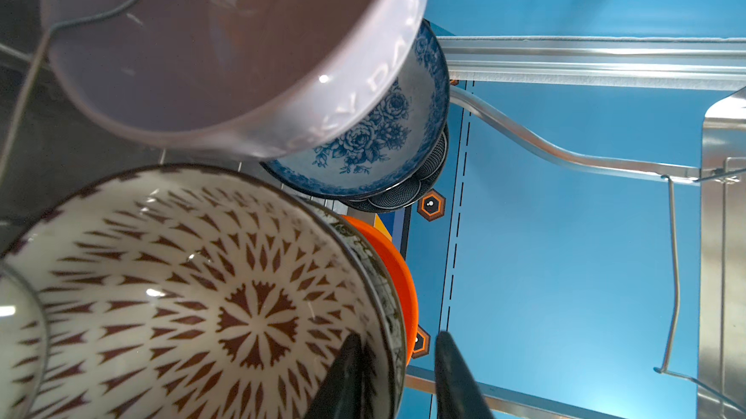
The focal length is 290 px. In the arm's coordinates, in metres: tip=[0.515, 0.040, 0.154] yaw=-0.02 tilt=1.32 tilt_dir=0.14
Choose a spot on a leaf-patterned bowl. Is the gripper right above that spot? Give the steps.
Leaf-patterned bowl: pixel (205, 295)
Going straight down, the gripper lands at: (197, 301)
Gap right in the image ≈ 0.003 m
Gap up in the image ≈ 0.000 m
Image right, in the arm's axes = (cos(yaw), sin(yaw)) = (cos(-0.02), sin(-0.02)) = (1.000, -0.020)
Image up, in the arm's axes = (-sin(yaw), cos(yaw)) = (0.020, 1.000)
Move = gap right * image right + gap up * image up = 0.003 * (1.000, -0.020) + 0.000 * (0.020, 1.000) = (0.003, 0.000) m
Goal = tip + move = (0.515, 0.040) + (0.003, 0.000) = (0.518, 0.040) m
Length of the move = sqrt(0.003^2 + 0.000^2) = 0.003 m
Lined up (within 0.02 m)? 0.003 < 0.02, so yes
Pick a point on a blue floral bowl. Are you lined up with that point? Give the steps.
Blue floral bowl: pixel (379, 153)
Going straight down, the gripper lands at: (197, 301)
Gap right in the image ≈ 0.109 m
Gap up in the image ≈ 0.036 m
Image right, in the arm's axes = (cos(yaw), sin(yaw)) = (cos(-0.02), sin(-0.02)) = (1.000, -0.020)
Image up, in the arm's axes = (-sin(yaw), cos(yaw)) = (0.020, 1.000)
Move = gap right * image right + gap up * image up = 0.109 * (1.000, -0.020) + 0.036 * (0.020, 1.000) = (0.110, 0.034) m
Goal = tip + move = (0.515, 0.040) + (0.110, 0.034) = (0.625, 0.074) m
Length of the move = sqrt(0.110^2 + 0.034^2) = 0.115 m
Lined up (within 0.02 m)? 0.115 >= 0.02, so no
